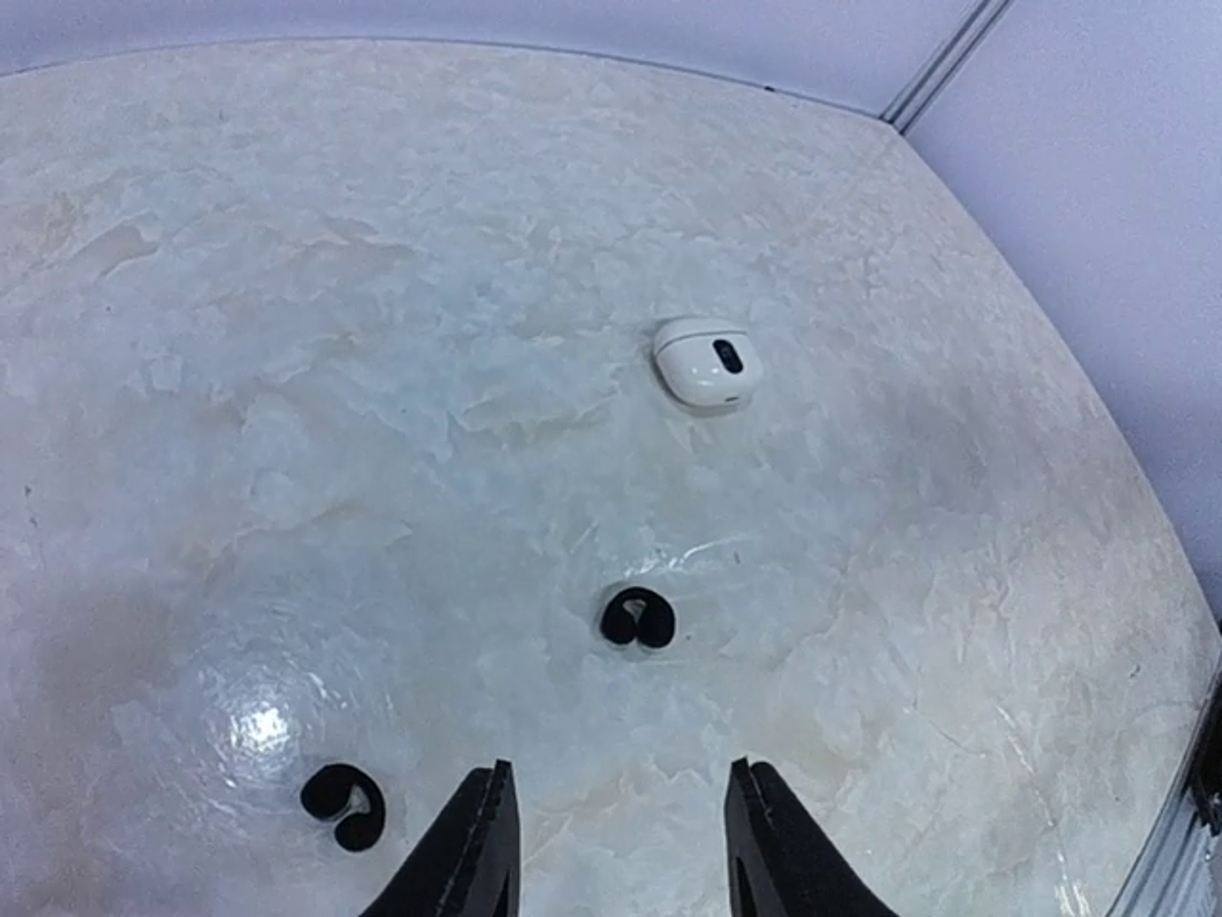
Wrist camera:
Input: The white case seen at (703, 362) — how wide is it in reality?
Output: around 5.3 centimetres
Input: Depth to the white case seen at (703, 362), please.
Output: around 30.2 centimetres
